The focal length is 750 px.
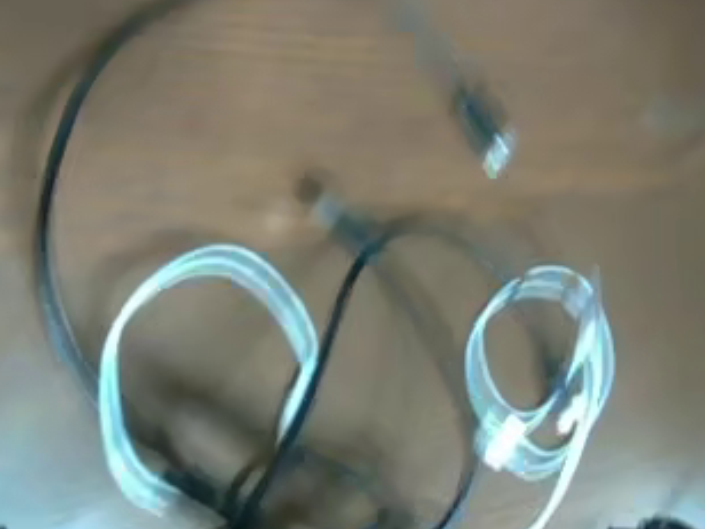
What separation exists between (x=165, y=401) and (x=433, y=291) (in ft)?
0.46

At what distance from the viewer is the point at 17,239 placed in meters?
0.26

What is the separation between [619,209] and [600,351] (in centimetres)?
8.2

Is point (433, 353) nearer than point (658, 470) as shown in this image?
Yes

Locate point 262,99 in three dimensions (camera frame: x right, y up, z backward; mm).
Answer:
(-39, 70, -318)

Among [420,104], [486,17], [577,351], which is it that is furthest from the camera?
[577,351]

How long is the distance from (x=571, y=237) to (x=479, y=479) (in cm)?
14.2

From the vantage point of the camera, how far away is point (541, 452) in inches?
15.79

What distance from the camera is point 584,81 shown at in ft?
1.40

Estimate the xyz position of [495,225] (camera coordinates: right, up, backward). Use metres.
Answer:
(0.072, 0.020, -0.387)

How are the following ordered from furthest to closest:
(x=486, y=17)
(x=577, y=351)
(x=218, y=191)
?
(x=577, y=351) → (x=486, y=17) → (x=218, y=191)

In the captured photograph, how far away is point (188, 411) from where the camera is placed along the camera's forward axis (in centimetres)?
29.5

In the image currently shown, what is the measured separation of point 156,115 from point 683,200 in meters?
0.33

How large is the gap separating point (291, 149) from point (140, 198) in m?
0.07

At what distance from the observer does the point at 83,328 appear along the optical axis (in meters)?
0.27

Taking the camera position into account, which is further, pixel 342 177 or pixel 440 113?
pixel 440 113

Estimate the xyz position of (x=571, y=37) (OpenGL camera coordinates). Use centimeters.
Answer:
(11.9, 12.4, -42.0)

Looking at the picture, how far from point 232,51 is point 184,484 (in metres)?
0.18

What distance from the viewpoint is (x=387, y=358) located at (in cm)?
34.9

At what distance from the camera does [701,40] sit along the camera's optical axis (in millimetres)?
485

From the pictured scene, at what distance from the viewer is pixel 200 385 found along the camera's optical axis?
0.978ft

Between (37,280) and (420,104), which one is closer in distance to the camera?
(37,280)

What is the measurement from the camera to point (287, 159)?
32.3 cm
